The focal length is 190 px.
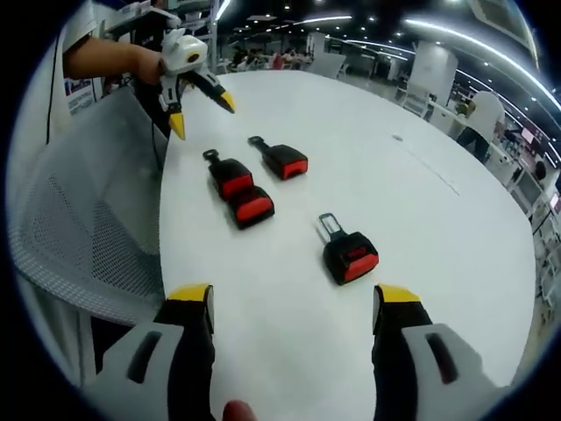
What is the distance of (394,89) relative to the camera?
2.120m

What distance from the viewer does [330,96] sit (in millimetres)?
641

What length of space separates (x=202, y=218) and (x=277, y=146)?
0.172 meters

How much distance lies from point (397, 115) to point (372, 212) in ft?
2.189

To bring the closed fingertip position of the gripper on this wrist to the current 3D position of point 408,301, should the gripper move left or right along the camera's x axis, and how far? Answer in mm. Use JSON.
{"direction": "right", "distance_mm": 51}

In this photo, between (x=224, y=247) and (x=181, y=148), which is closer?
(x=224, y=247)

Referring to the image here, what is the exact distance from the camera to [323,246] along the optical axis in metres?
0.222

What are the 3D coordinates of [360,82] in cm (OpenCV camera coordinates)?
(134.6, -229.6, 254.8)

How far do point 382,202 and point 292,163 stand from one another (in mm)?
168

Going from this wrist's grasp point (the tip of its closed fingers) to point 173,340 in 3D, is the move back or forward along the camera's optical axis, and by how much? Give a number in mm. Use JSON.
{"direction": "back", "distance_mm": 82}

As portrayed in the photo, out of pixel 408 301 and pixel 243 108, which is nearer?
pixel 408 301

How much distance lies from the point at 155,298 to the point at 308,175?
29.8 centimetres

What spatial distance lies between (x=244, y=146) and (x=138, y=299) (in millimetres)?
328

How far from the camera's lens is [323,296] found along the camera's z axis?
17.8cm

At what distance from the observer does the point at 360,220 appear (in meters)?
0.256

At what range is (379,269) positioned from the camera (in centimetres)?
20.2

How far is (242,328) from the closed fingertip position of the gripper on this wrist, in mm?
71

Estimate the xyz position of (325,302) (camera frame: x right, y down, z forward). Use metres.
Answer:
(0.041, 0.094, 0.173)

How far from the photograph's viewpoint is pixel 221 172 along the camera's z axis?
0.249 m

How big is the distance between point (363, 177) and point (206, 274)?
309 mm

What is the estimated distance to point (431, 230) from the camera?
0.255m

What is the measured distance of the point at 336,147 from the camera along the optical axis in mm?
386

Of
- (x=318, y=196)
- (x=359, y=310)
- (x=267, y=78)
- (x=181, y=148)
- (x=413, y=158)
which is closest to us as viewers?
(x=359, y=310)

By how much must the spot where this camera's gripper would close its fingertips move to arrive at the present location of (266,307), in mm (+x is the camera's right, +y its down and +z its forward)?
(-23, 33, 40)

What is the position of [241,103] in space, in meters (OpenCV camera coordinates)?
(-0.146, -0.356, 0.532)

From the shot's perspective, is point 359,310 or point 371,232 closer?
point 359,310

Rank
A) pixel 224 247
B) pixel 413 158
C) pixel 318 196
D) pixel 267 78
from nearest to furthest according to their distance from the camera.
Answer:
pixel 224 247 → pixel 318 196 → pixel 413 158 → pixel 267 78
